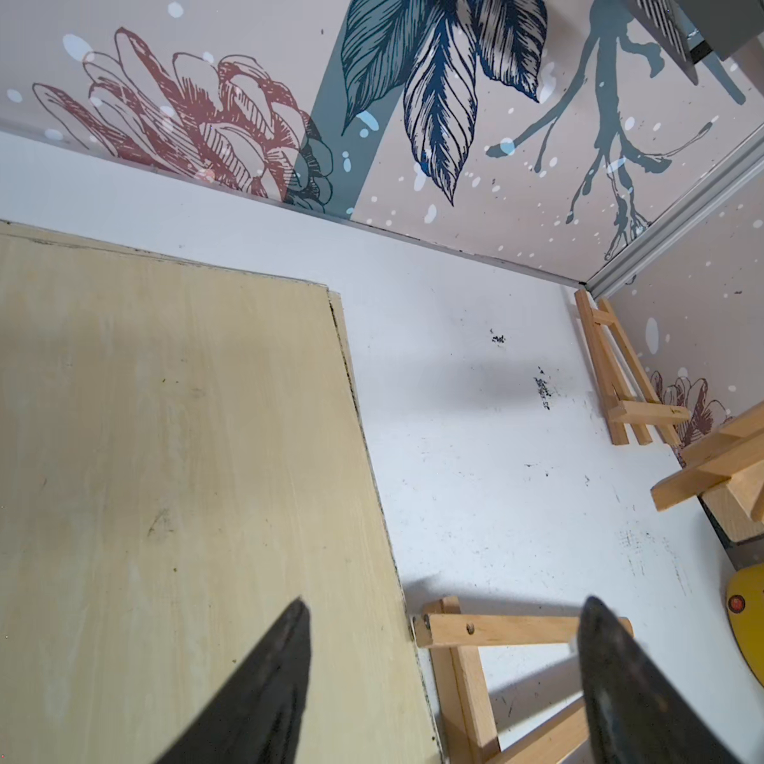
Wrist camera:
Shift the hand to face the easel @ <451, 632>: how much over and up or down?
0.7 cm right / 20.4 cm down
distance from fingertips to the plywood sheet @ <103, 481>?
25.2 cm
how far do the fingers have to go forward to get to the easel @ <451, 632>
13.3 cm
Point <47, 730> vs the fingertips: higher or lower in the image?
lower
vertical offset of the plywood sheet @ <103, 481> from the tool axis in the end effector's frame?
7.8 cm down
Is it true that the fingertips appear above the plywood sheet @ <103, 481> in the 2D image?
no
